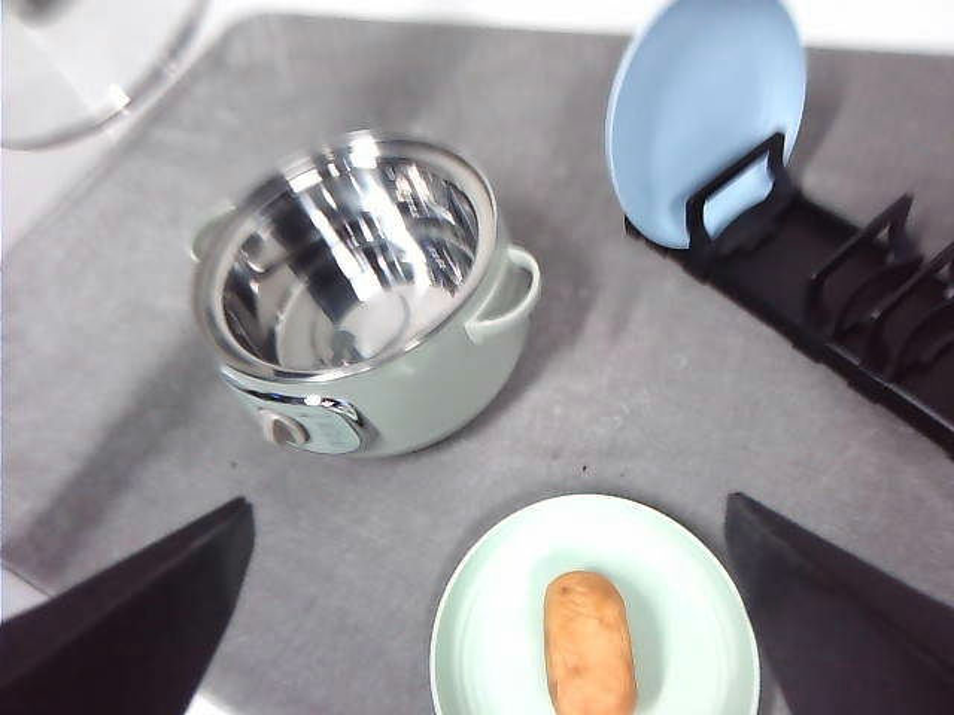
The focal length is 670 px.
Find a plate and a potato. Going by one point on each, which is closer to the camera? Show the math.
Plate: pixel (693, 641), depth ≈ 42.1 cm
Potato: pixel (591, 678), depth ≈ 38.1 cm
Compare the depths: 38.1 < 42.1
Answer: potato
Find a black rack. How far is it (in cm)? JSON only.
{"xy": [853, 294], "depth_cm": 50.7}
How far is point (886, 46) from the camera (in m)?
0.680
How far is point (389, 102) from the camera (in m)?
0.819
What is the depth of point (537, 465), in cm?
51.6
